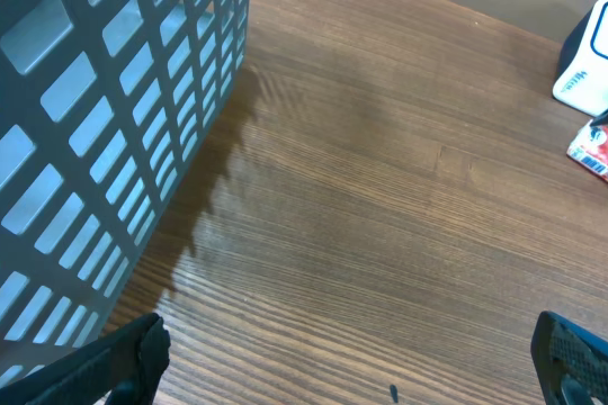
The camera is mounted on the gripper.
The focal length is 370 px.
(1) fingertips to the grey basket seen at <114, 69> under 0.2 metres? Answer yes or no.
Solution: yes
